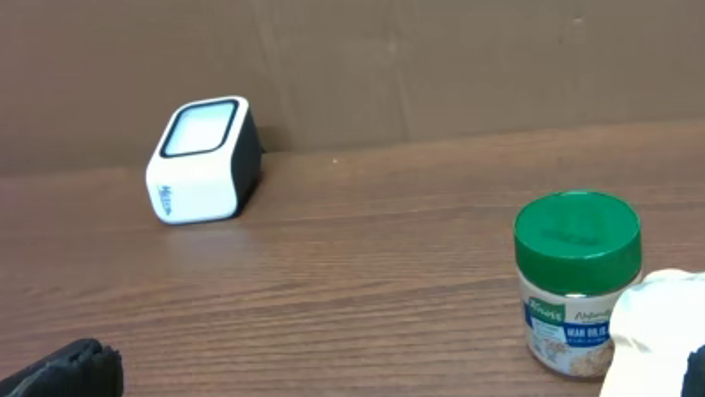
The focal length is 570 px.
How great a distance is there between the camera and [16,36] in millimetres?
770

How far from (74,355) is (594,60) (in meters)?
0.569

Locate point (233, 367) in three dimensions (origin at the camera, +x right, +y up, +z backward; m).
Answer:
(-0.076, -0.110, -0.391)

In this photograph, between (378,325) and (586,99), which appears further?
(586,99)

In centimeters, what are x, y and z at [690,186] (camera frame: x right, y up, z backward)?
(27.8, 1.0, -44.3)

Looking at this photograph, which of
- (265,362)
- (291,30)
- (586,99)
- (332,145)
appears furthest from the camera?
(332,145)

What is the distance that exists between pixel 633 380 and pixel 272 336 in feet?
0.800

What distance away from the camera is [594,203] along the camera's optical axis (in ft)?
1.001

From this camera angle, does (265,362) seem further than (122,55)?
No

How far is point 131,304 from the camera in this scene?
489mm

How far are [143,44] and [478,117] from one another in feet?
1.357

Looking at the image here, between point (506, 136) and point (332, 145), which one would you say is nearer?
point (506, 136)

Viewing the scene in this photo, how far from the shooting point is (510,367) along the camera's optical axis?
0.332 meters

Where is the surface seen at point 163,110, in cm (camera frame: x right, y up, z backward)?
(-24.0, 11.4, -75.3)

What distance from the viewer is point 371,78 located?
2.095ft

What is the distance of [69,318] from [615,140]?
0.515 m

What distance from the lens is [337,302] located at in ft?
1.398

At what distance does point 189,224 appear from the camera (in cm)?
59.4

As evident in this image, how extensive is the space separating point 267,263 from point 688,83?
17.42 inches

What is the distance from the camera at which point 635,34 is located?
527 millimetres

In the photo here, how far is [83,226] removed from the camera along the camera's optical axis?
0.648 m

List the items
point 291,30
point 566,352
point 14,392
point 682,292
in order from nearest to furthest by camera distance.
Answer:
point 14,392, point 682,292, point 566,352, point 291,30

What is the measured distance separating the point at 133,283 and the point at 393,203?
9.35 inches
